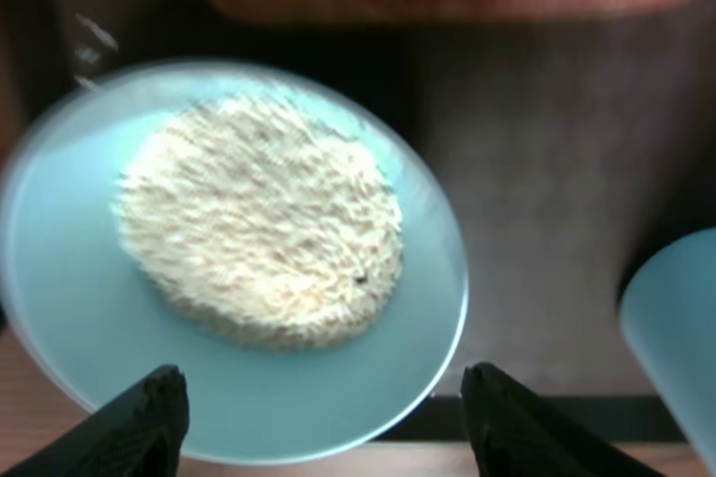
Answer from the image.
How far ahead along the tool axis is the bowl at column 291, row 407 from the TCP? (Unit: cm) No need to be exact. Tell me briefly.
4 centimeters in the pointing direction.

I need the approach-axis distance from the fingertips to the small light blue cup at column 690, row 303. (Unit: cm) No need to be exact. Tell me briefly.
About 4 centimeters.

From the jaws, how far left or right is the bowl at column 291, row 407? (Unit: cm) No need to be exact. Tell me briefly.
1 centimeter left, roughly.

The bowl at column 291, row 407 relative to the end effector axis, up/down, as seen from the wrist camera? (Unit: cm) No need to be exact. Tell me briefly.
Estimate: 5 centimeters down.

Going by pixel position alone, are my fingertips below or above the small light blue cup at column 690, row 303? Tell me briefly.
The fingertips appear below the small light blue cup at column 690, row 303 in the photo.

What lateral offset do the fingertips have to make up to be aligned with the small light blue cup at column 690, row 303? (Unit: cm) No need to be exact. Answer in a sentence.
I'd say 11 centimeters right.

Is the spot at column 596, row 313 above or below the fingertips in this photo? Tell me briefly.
In the photo, the spot at column 596, row 313 is above the fingertips.

